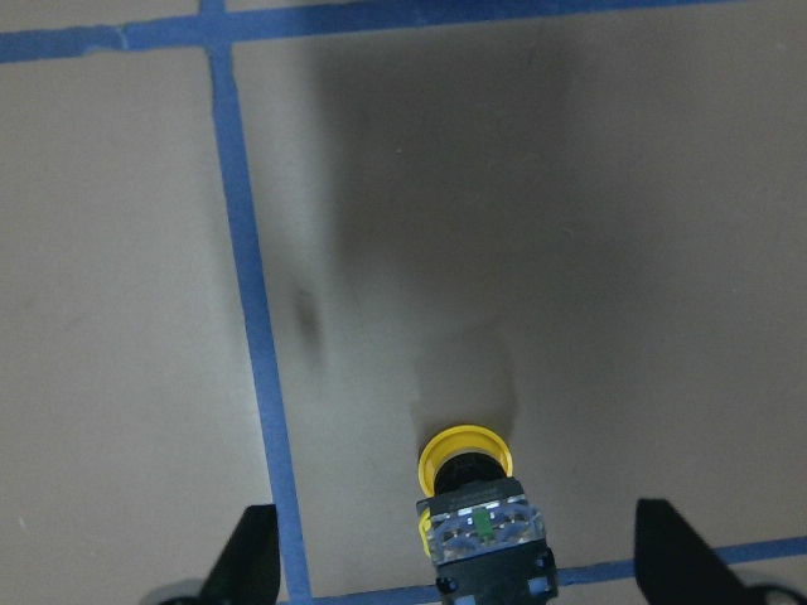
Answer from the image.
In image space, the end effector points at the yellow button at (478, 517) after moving down.
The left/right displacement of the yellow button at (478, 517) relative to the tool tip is 0.4 inches right.
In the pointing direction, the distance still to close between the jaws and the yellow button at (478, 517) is 0.8 inches.
